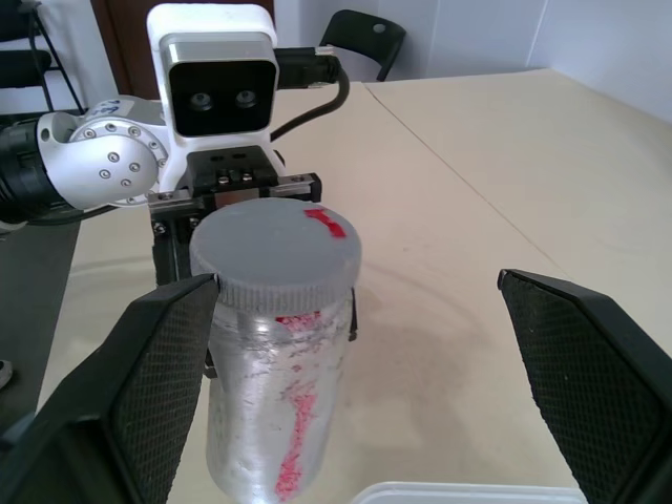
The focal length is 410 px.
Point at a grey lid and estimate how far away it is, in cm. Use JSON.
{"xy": [284, 261], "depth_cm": 11.2}
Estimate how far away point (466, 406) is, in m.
0.26
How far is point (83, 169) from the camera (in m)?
0.23
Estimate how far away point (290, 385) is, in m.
0.12
